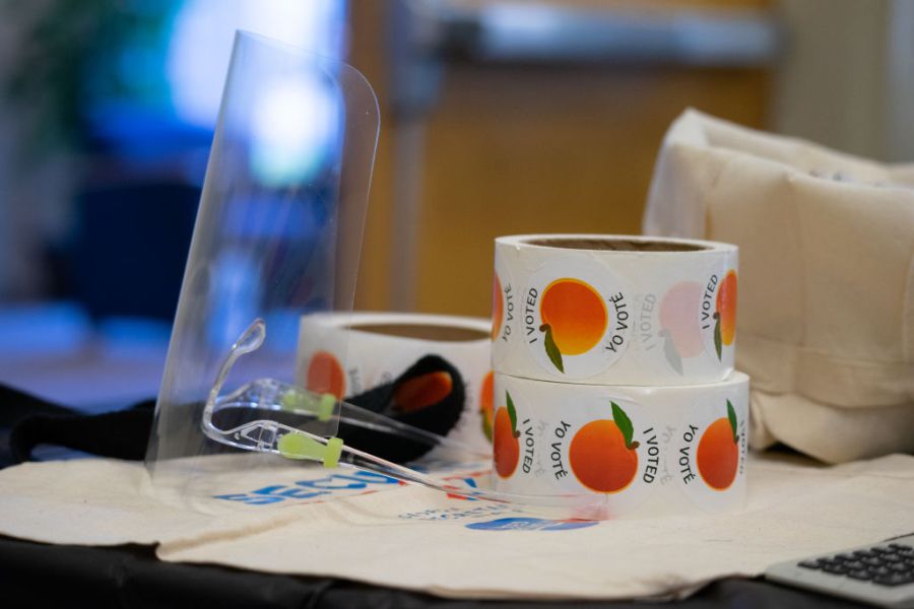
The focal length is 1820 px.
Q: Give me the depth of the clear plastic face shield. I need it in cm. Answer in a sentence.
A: The clear plastic face shield appears at a camera distance of 77.8 cm.
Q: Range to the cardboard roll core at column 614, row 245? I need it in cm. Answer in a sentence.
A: Measured from the camera, the cardboard roll core at column 614, row 245 is 78.4 cm away.
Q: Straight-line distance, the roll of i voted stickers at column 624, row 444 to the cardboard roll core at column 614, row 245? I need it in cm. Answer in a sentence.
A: A string stretched from the roll of i voted stickers at column 624, row 444 to the cardboard roll core at column 614, row 245 would measure 11.3 cm.
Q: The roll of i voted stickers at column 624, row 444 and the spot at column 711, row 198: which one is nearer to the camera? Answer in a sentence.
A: Of the roll of i voted stickers at column 624, row 444 and the spot at column 711, row 198, the lower depth value goes to the roll of i voted stickers at column 624, row 444.
